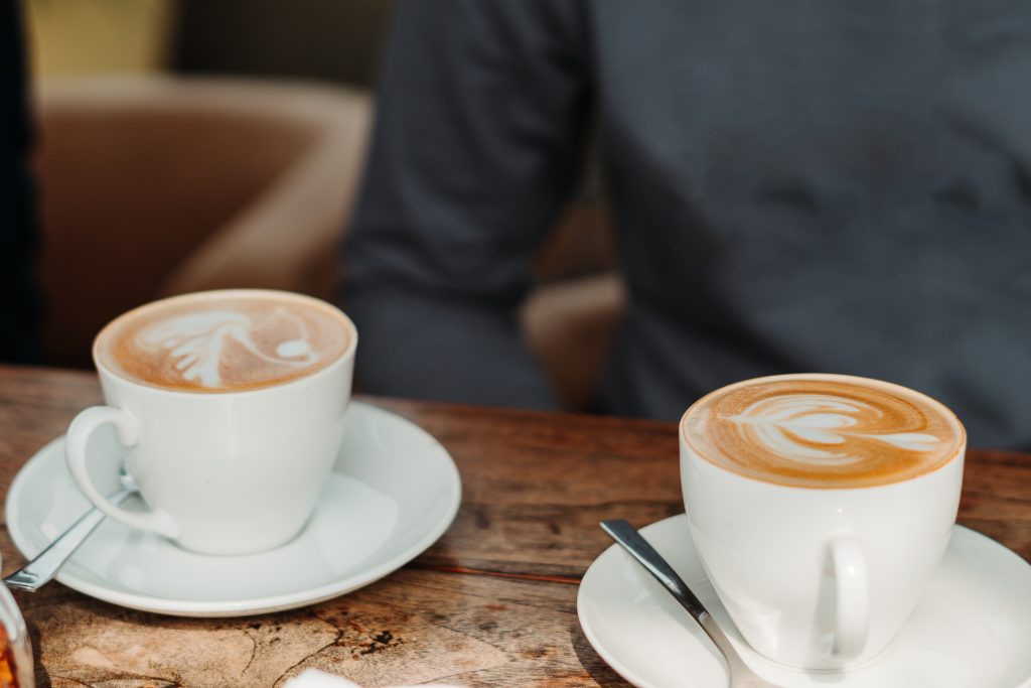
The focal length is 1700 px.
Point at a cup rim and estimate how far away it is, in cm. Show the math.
Pixel: (841, 379)
Edge pixels: (688, 407), (958, 418)
Size in the image = sqrt((958 - 688)^2 + (418 - 407)^2) = 270 px
Real size: about 8.8 cm
Depth = focal length * real size / size in the image = 1700 * 8.8 / 270 = 55.4 cm
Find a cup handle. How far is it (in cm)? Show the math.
Pixel: (83, 473)
Edge pixels: (80, 413), (172, 539)
Size in the image = sqrt((172 - 80)^2 + (539 - 413)^2) = 156 px
Real size: about 5.5 cm
Depth = focal length * real size / size in the image = 1700 * 5.5 / 156 = 59.9 cm
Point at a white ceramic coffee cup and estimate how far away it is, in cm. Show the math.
Pixel: (820, 552)
Edge pixels: (698, 550), (941, 554)
Size in the image = sqrt((941 - 698)^2 + (554 - 550)^2) = 243 px
Real size: about 7.5 cm
Depth = focal length * real size / size in the image = 1700 * 7.5 / 243 = 52.5 cm
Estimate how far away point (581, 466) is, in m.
0.70
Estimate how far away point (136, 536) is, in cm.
63.9
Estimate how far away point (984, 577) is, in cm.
58.5
